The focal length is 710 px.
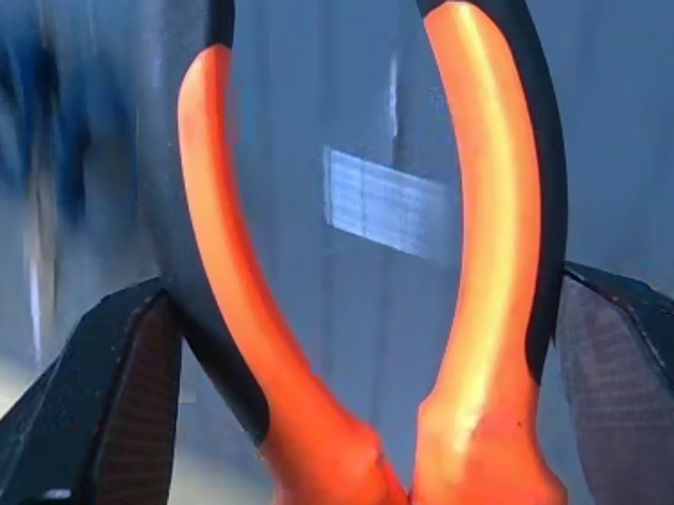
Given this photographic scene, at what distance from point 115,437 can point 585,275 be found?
0.061 metres

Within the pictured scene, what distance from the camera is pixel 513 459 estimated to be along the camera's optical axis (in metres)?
0.087

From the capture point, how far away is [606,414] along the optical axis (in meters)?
0.087

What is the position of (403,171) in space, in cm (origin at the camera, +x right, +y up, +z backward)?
(2.1, 2.6, -22.9)

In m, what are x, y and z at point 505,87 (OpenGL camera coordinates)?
(0.021, 0.021, -0.091)

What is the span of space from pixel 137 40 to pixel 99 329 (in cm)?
3.8

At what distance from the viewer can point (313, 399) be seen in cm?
8.8

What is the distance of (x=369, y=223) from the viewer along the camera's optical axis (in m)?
0.248

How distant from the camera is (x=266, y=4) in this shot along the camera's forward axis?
21.4 centimetres

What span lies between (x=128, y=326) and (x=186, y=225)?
14mm

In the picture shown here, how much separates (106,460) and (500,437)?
46 millimetres

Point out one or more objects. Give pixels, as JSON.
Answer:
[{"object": "orange-and-black-handled needle-nose pliers", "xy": [292, 383]}]

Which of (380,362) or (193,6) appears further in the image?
(380,362)

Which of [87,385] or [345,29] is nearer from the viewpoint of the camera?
[87,385]

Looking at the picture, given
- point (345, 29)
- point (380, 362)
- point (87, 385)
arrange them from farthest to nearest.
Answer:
point (380, 362) > point (345, 29) > point (87, 385)

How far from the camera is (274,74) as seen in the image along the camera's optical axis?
0.228 m

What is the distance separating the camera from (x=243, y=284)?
0.088 meters

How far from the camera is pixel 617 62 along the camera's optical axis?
184mm
